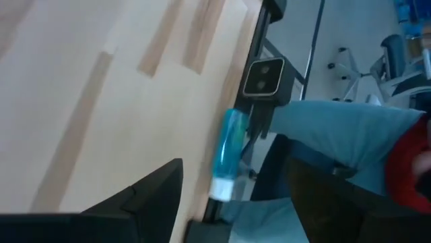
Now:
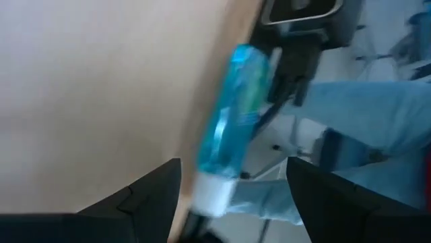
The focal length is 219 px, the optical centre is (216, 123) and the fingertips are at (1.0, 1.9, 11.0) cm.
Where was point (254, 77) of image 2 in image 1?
[238, 125]
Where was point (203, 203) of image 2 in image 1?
[216, 193]
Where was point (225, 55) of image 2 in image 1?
[224, 110]
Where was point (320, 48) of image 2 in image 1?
[273, 107]
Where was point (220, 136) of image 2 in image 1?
[222, 157]
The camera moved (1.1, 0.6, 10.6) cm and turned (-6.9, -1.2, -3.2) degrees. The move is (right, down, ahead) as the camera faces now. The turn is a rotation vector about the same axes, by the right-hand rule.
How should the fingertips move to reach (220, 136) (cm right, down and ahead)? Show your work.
Same point in image 1: (222, 157)
Lens distortion: small
Without the rotation = (222, 157) rotated by (6.9, 1.2, 3.2) degrees = (225, 131)
Shift in x = 225 - 220 = 5 px, too small to triangulate
Depth ≈ 11.4 cm
Right of the camera = (x - centre x) * depth / focal length = (220 - 216) * 11.4 / 219 = 0.2 cm
Down from the camera = (y - centre y) * depth / focal length = (136 - 123) * 11.4 / 219 = 0.7 cm
Offset = (right, down, depth) - fingertips = (0.2, 0.7, 11.4) - (1.0, 1.9, 11.0) = (-0.8, -1.2, 0.4) cm
If I closed now, would that point be between the fingertips? maybe
